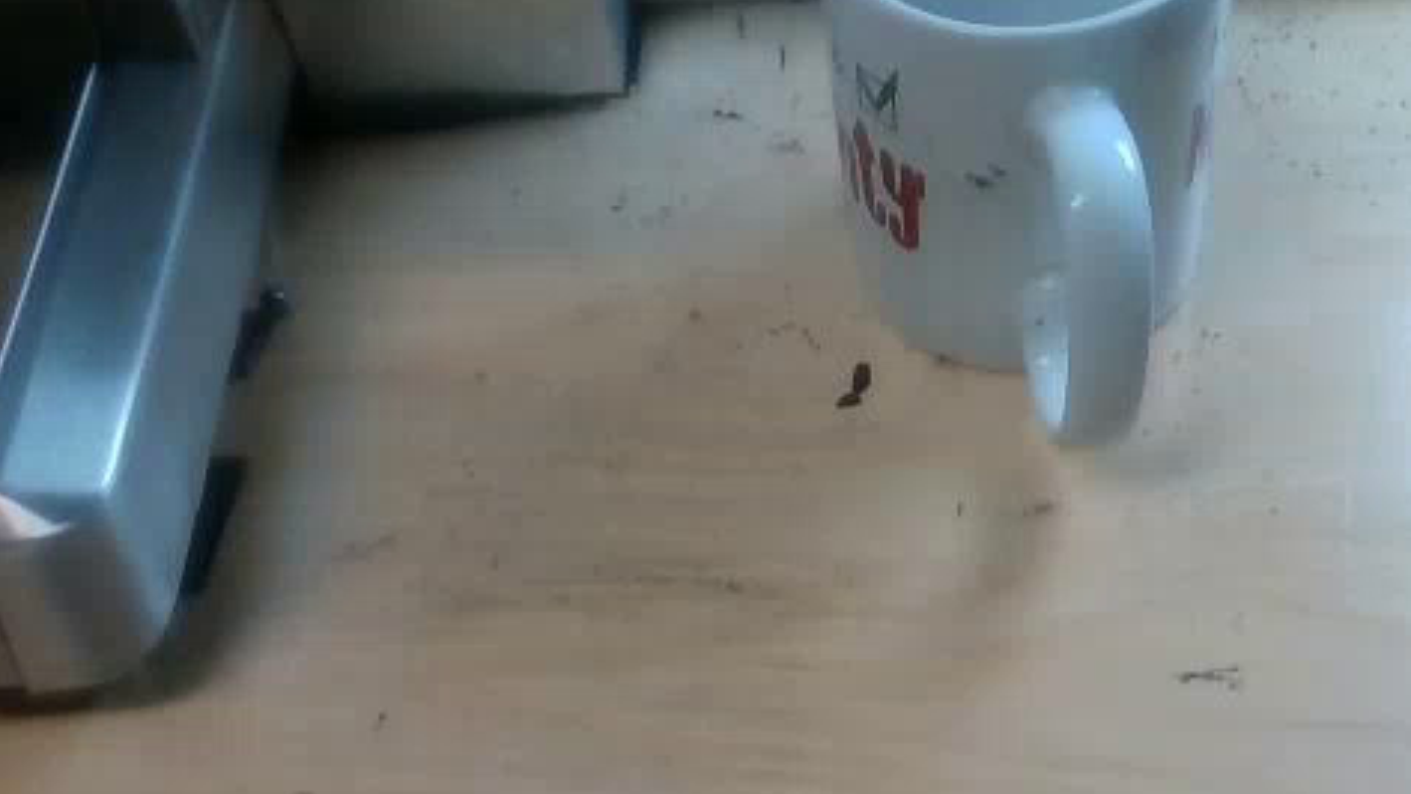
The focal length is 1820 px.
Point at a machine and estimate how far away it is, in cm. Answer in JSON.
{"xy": [76, 401], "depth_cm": 35.3}
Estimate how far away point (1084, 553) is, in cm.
38.5
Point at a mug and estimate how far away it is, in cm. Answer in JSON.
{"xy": [953, 186], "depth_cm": 36.7}
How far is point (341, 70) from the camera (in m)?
0.454
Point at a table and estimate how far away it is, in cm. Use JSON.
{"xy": [821, 696], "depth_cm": 36.7}
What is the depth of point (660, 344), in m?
0.425
